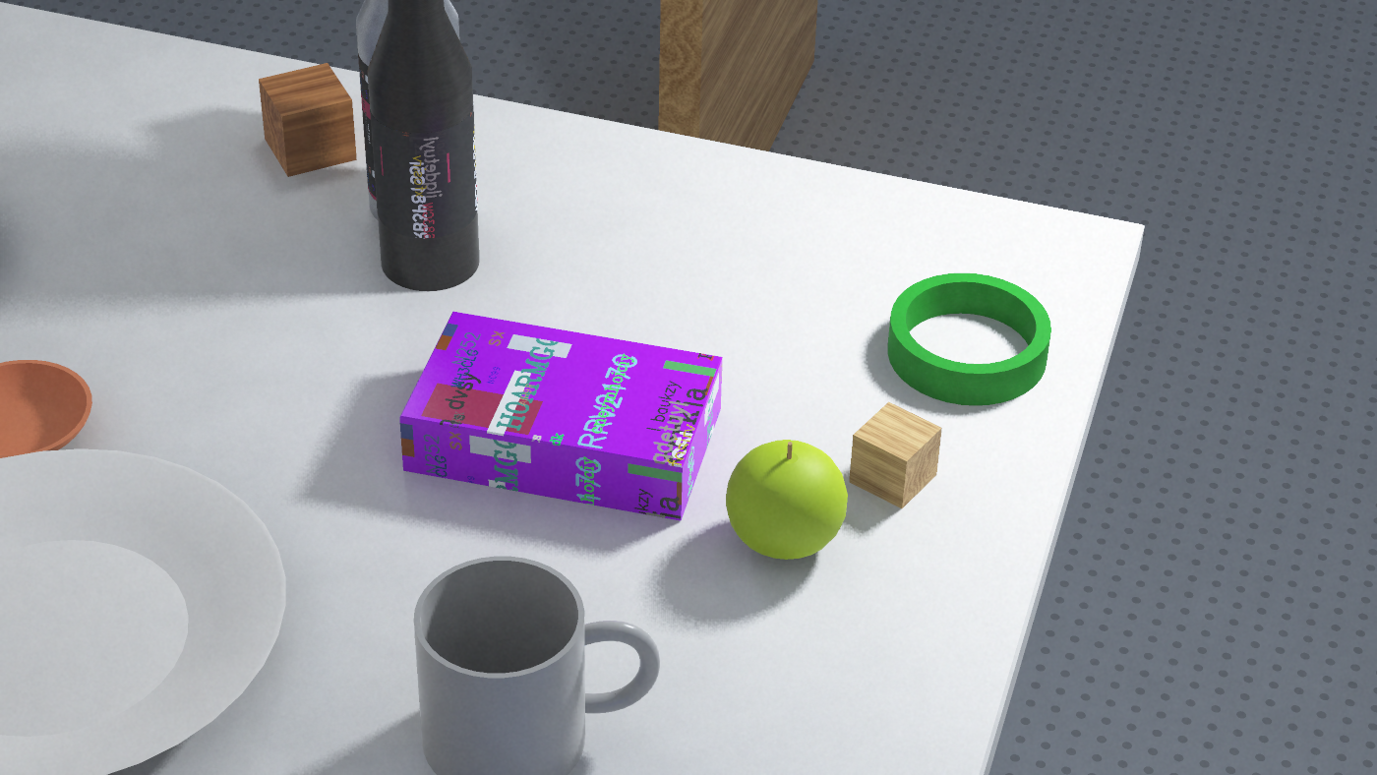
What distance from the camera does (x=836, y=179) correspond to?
1638 mm

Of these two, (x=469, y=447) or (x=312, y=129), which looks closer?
(x=469, y=447)

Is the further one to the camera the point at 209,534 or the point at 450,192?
the point at 450,192

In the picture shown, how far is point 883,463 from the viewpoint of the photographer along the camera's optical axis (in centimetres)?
139.4

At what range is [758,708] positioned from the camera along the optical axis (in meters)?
1.290

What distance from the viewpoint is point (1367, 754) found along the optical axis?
8.185 ft

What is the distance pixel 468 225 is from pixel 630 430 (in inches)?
8.26

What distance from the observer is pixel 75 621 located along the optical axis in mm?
1321

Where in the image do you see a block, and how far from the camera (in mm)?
(895, 454), 1385 mm

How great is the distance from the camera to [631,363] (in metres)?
1.431

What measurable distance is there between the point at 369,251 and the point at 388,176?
0.087 metres

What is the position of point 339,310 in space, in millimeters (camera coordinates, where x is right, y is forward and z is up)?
(-208, 1526, 46)

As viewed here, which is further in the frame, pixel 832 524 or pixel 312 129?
pixel 312 129

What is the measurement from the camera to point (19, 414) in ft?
4.733

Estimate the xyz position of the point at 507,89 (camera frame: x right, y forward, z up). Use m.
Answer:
(-0.237, 3.344, 0.388)

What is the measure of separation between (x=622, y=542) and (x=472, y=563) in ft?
0.501

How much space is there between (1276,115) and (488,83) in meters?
1.028

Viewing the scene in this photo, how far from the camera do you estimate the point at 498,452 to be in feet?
4.568
